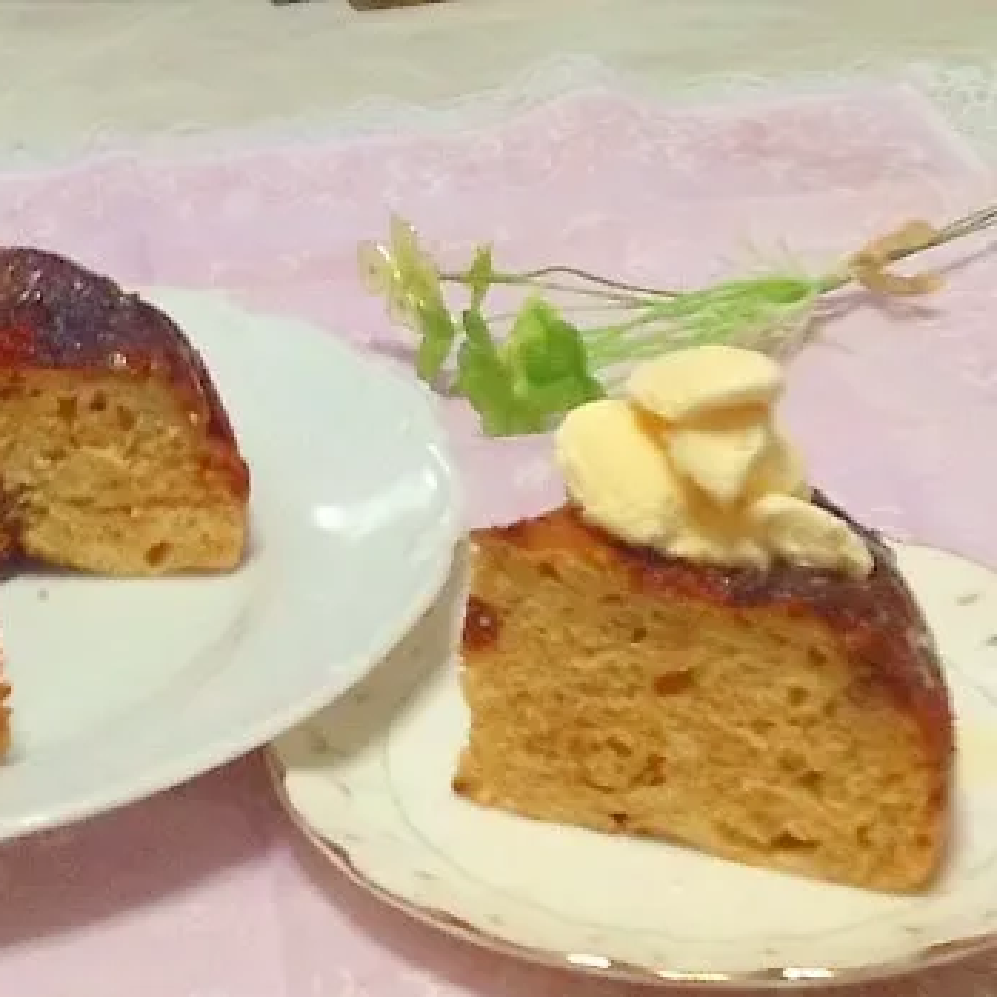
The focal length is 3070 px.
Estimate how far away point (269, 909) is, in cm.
50.2
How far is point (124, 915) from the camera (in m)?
0.500
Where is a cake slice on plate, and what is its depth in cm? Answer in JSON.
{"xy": [707, 644], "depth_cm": 48.9}
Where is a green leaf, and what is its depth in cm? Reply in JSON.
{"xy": [524, 369], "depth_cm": 65.7}
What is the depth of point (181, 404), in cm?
58.6
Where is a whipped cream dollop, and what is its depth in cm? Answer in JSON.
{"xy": [704, 467], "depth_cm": 48.6}
